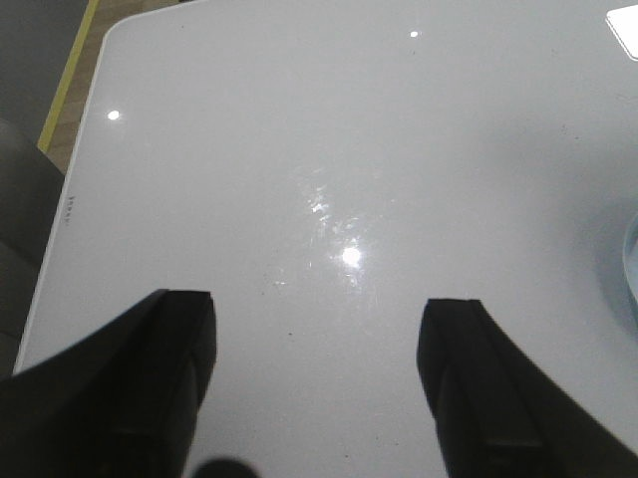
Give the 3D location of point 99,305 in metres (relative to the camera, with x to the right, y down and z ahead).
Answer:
(-0.232, 0.093, 0.518)

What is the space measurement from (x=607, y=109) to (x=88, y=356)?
564mm

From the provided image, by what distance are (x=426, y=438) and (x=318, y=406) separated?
9.0 centimetres

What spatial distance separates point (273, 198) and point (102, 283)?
20.6 cm

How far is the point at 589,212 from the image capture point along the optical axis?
45.6 cm

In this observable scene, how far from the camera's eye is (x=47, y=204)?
2.500 feet

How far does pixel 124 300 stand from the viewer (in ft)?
1.688

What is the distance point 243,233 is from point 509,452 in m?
0.471

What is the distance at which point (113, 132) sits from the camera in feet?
2.176

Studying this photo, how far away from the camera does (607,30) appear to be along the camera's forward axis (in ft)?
1.879

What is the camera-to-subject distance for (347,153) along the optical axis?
557 millimetres

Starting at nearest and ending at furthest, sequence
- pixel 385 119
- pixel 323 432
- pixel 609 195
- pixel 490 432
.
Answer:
pixel 490 432
pixel 323 432
pixel 609 195
pixel 385 119

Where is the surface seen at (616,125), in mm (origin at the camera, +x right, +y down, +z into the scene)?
(301, -92, 500)

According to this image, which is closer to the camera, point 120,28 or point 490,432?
point 490,432

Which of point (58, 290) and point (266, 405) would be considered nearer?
point (266, 405)

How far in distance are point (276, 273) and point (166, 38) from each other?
465 millimetres

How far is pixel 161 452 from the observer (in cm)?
7.8

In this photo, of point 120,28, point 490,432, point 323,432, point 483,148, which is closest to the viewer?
point 490,432

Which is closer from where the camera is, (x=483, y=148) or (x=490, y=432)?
(x=490, y=432)

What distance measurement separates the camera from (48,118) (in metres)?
1.883

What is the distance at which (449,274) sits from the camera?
0.453m

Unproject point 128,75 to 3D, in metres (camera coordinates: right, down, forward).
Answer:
(-0.283, -0.209, 0.727)

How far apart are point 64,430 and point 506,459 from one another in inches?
2.48
